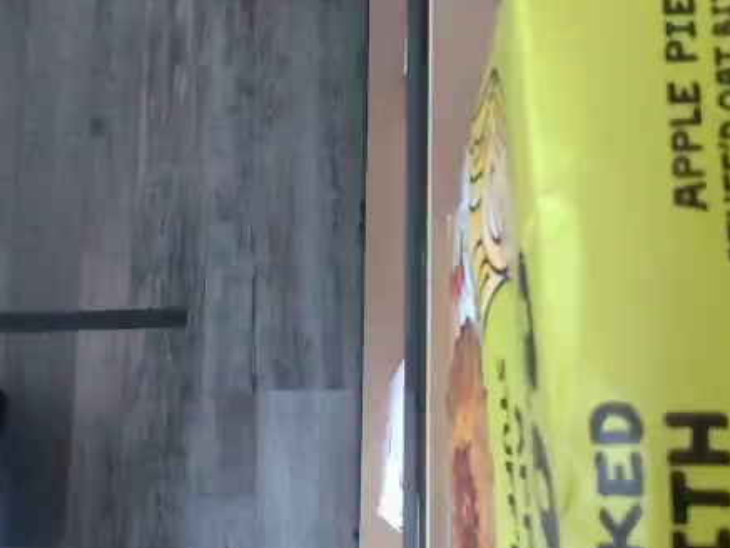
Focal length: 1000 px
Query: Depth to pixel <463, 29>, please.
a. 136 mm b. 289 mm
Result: b. 289 mm
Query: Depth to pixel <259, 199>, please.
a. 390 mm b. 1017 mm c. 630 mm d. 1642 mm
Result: b. 1017 mm
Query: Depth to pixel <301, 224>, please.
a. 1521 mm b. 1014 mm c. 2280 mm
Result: b. 1014 mm
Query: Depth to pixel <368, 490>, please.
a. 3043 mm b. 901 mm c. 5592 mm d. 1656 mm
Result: b. 901 mm
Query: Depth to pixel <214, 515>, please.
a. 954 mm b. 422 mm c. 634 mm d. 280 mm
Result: a. 954 mm
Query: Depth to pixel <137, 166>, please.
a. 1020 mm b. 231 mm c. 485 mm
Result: a. 1020 mm
